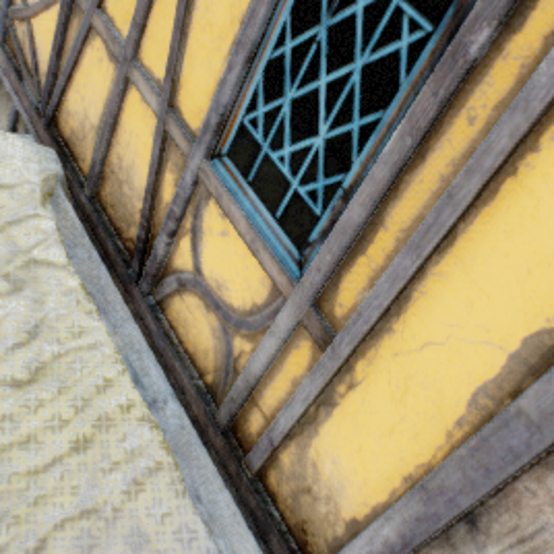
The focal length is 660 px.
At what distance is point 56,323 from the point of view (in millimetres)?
3049

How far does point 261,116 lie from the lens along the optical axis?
248 cm

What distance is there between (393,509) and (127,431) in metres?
1.16

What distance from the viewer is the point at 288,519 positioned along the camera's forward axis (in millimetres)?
2870

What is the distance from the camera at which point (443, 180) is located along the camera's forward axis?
193 centimetres

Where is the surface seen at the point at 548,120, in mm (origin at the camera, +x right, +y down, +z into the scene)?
(683, -398, 1656)

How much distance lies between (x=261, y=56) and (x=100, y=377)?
1553mm

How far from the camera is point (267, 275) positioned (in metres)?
2.65

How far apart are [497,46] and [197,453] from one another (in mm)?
2121

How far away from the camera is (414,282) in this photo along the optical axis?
6.86 feet

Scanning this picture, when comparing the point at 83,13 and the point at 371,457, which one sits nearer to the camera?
the point at 371,457

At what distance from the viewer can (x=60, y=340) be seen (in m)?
3.00

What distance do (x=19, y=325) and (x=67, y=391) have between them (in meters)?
0.39

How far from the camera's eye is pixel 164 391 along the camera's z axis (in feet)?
10.3

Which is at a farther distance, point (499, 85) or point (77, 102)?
point (77, 102)

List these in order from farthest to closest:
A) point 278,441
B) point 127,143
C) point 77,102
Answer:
point 77,102, point 127,143, point 278,441

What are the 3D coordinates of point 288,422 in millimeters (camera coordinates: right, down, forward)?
(41, 567, 2678)

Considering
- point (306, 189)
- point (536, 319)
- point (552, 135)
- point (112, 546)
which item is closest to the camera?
point (552, 135)

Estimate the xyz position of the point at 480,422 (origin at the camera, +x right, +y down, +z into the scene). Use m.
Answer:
(0.60, 0.42, 2.02)

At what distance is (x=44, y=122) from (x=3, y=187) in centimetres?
69

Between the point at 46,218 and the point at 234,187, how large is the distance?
4.20 feet

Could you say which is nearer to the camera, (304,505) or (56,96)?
(304,505)

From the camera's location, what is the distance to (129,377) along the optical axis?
303 centimetres
